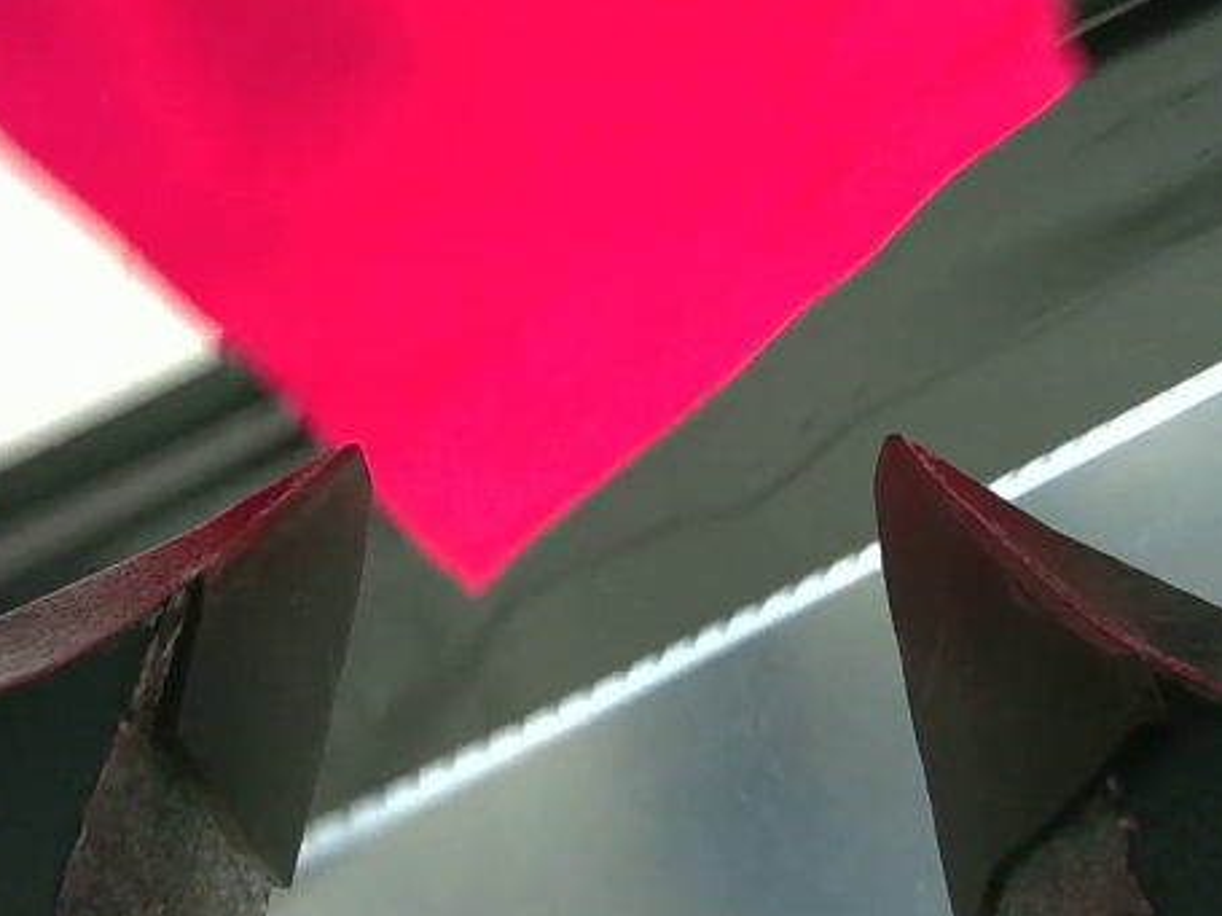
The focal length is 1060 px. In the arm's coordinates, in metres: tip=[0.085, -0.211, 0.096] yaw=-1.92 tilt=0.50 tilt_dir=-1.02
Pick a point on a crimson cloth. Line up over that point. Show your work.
Crimson cloth: pixel (500, 44)
Going straight down, the gripper lands at: (485, 246)
Offset right in the picture ≈ 0.005 m
Offset up in the picture ≈ 0.042 m
Picture right, in the arm's axes = (cos(yaw), sin(yaw)) = (cos(-1.92), sin(-1.92)) = (-0.342, -0.940)
Picture up, in the arm's axes = (-sin(yaw), cos(yaw)) = (0.940, -0.342)
Move = offset right × picture right + offset up × picture up = 0.005 × (-0.342, -0.940) + 0.042 × (0.940, -0.342) = (0.038, -0.019) m
Target = tip + move = (0.085, -0.211) + (0.038, -0.019) = (0.123, -0.230) m
Distance to move = √(0.038² + (-0.019)²) = 0.042 m
Already lined up (within 0.02 m)? 0.042 ≥ 0.02, so no
